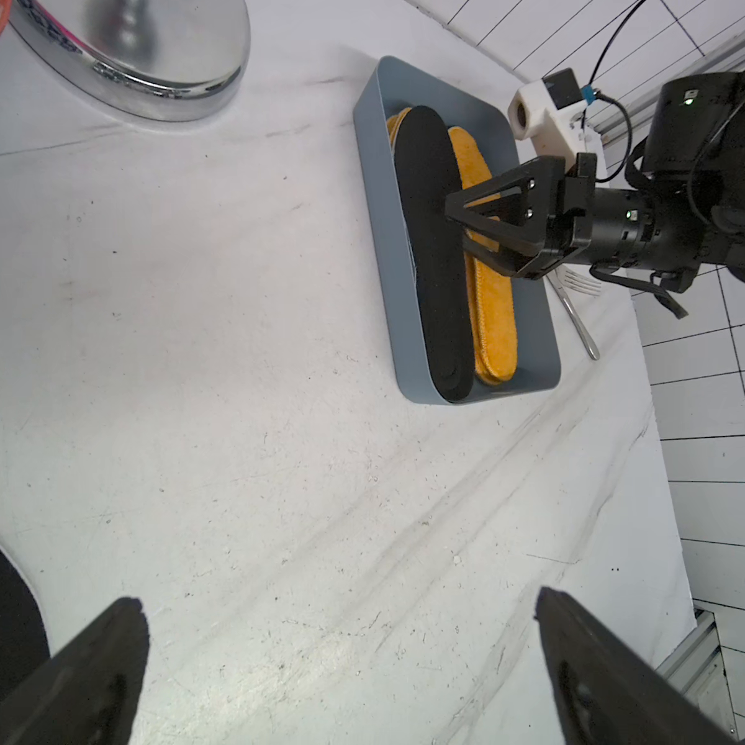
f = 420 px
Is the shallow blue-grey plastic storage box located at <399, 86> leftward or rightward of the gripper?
right
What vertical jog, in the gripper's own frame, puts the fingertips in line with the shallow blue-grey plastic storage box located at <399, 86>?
Up: 13.1 centimeters.
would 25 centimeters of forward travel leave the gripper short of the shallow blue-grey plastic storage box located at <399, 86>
Yep.
